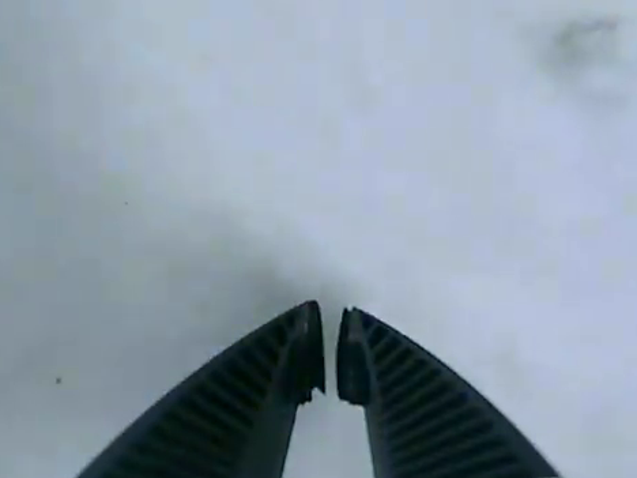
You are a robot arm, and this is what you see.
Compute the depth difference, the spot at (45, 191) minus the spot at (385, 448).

Approximately 1.2 in.

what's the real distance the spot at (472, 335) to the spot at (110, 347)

It's about 3.1 in.

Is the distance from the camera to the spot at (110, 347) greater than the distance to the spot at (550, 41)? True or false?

true

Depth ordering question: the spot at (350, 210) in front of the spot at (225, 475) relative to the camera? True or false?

false

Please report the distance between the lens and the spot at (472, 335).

About 5.2 in from the camera.

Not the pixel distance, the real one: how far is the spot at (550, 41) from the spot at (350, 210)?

About 1.8 in apart.

